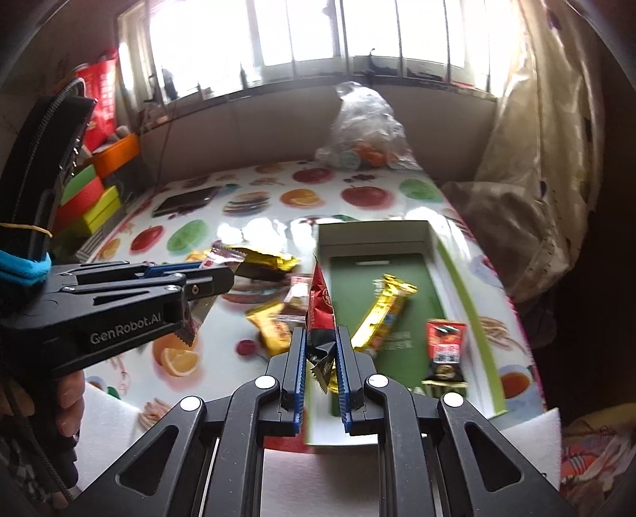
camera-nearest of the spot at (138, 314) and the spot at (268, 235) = spot at (138, 314)
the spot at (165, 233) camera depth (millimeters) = 408
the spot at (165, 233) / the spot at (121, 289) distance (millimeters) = 394
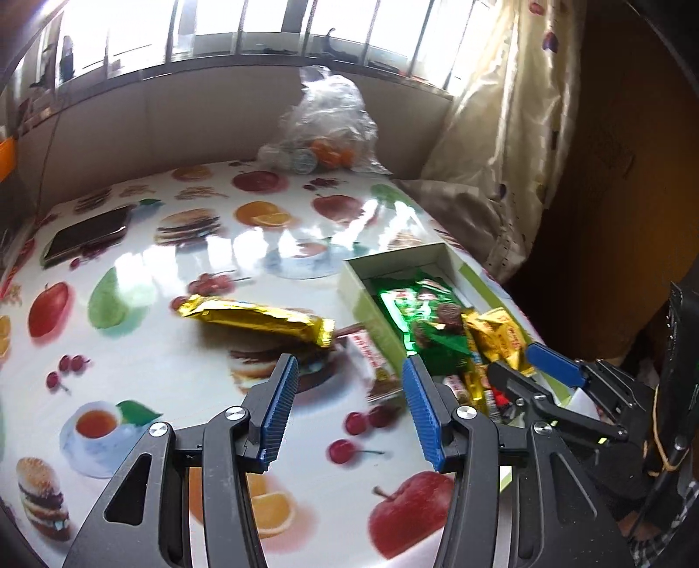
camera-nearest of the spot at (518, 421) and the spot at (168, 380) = spot at (168, 380)
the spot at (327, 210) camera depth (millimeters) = 376
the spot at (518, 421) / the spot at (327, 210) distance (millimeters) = 358
